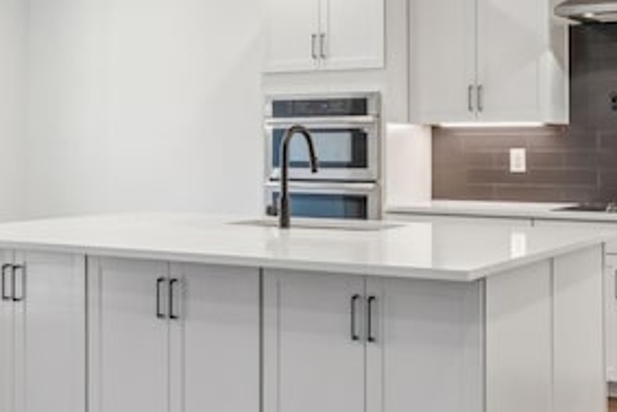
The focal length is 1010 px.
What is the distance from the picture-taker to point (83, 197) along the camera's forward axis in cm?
753

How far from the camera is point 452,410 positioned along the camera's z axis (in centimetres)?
289

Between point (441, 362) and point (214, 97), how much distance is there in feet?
13.9

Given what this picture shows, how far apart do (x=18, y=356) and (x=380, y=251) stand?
5.00 feet

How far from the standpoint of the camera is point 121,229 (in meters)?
3.93

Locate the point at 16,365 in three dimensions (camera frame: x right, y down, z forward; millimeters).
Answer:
(-1085, 589, 3784)

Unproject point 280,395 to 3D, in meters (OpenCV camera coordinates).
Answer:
(-0.09, 0.59, 3.18)

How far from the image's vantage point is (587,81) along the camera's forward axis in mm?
5493

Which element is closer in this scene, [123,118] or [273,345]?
[273,345]

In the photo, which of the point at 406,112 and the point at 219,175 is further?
the point at 219,175

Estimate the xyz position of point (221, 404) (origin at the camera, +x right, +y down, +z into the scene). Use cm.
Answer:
(-28, 64, 331)

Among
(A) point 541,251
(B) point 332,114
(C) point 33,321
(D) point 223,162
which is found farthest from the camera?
(D) point 223,162

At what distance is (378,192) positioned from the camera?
5495 millimetres

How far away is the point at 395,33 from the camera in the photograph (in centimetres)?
555

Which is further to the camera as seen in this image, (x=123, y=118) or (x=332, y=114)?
(x=123, y=118)

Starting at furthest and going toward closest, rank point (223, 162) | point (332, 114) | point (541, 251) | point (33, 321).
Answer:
1. point (223, 162)
2. point (332, 114)
3. point (33, 321)
4. point (541, 251)

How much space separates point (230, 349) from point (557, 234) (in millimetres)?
1212

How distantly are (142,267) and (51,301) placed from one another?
45 cm

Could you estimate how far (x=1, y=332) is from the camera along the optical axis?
12.5 ft

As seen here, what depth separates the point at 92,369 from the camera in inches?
141

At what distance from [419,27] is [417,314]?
9.83ft

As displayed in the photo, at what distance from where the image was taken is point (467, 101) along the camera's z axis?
5512 mm

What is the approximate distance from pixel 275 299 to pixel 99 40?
15.3 ft
